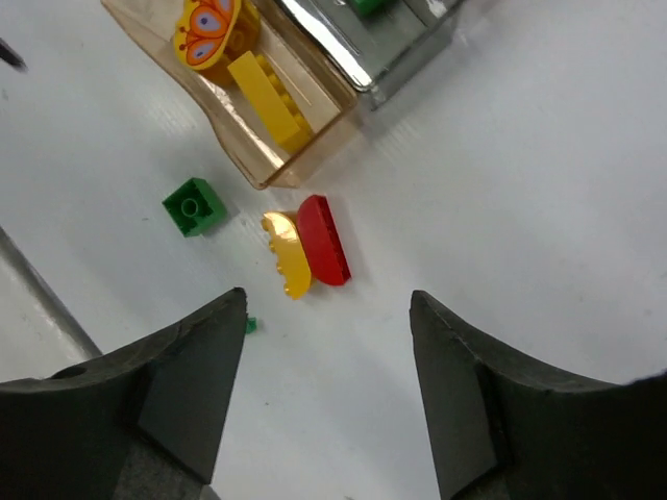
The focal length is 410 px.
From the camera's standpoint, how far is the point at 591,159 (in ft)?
0.884

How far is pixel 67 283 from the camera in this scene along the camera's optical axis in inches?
13.61

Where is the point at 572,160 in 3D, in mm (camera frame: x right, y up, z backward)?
(154, 58, -271)

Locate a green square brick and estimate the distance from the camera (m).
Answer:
(194, 206), 0.306 m

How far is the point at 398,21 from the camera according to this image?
11.08 inches

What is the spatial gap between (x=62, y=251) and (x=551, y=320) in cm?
39.1

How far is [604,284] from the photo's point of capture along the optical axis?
0.274 metres

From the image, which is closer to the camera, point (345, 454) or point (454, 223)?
point (454, 223)

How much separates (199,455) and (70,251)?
31.1 cm

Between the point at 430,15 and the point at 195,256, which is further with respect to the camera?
the point at 195,256

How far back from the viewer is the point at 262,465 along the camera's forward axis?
1.078 feet

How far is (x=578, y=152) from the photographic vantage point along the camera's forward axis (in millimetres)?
270

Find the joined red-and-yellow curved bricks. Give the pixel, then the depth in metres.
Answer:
(317, 248), 0.274 metres

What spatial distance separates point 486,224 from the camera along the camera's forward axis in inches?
11.18

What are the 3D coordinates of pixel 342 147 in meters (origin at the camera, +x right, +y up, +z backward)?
(0.000, 0.073, -0.296)

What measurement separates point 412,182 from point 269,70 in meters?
0.123

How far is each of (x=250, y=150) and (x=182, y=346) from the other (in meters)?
0.218

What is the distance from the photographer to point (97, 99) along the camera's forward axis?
0.327 metres

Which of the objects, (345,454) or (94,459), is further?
(345,454)
